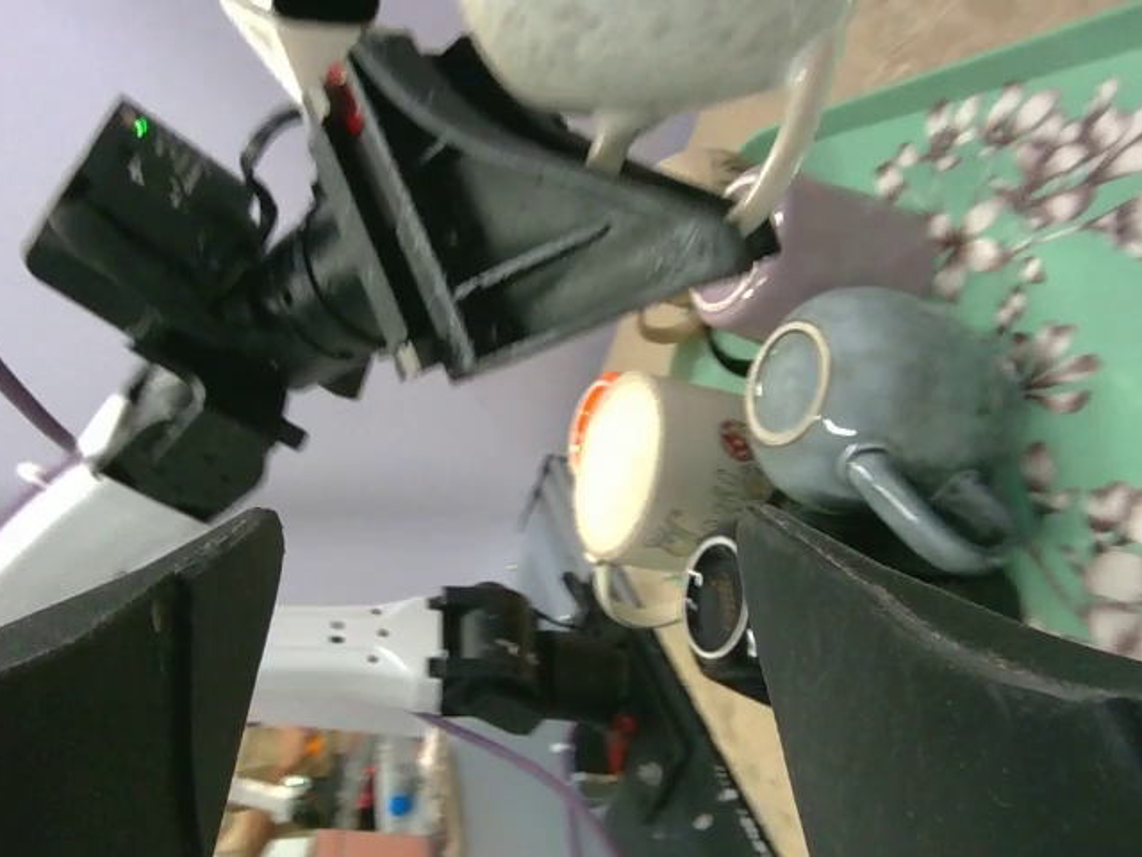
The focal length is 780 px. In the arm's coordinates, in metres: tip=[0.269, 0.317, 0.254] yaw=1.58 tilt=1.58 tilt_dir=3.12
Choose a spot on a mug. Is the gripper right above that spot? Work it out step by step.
Mug: pixel (884, 400)
Where the gripper would land: right of the picture
Error right in the picture ≈ -0.030 m
Error up in the picture ≈ 0.110 m
Picture right, in the arm's axes = (cos(yaw), sin(yaw)) = (cos(1.58), sin(1.58)) = (-0.009, 1.000)
Picture up, in the arm's axes = (-sin(yaw), cos(yaw)) = (-1.000, -0.009)
Move = error right × picture right + error up × picture up = -0.030 × (-0.009, 1.000) + 0.110 × (-1.000, -0.009) = (-0.110, -0.031) m
Goal = tip + move = (0.269, 0.317) + (-0.110, -0.031) = (0.159, 0.286) m
Length of the move = √((-0.110)² + (-0.031)²) = 0.114 m
Lined up (within 0.02 m)? 0.114 ≥ 0.02, so no
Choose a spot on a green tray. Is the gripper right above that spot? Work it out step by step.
Green tray: pixel (1105, 275)
Where the gripper would land: right of the picture
Error right in the picture ≈ 0.024 m (measured in the arm's xy plane; from this camera angle, the point appears left of the landing spot)
Error up in the picture ≈ 0.152 m
Picture right, in the arm's axes = (cos(yaw), sin(yaw)) = (cos(1.58), sin(1.58)) = (-0.009, 1.000)
Picture up, in the arm's axes = (-sin(yaw), cos(yaw)) = (-1.000, -0.009)
Move = error right × picture right + error up × picture up = 0.024 × (-0.009, 1.000) + 0.152 × (-1.000, -0.009) = (-0.152, 0.023) m
Goal = tip + move = (0.269, 0.317) + (-0.152, 0.023) = (0.117, 0.340) m
Length of the move = √((-0.152)² + 0.023²) = 0.154 m
Lined up (within 0.02 m)? 0.154 ≥ 0.02, so no
